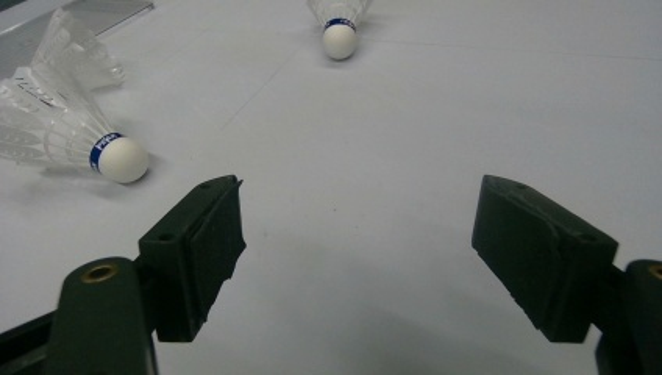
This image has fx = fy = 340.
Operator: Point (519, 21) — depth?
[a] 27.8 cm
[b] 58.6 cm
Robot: [a]
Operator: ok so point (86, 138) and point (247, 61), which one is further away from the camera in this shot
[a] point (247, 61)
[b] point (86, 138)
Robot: [a]
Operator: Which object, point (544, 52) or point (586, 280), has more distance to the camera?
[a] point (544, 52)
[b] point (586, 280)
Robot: [a]
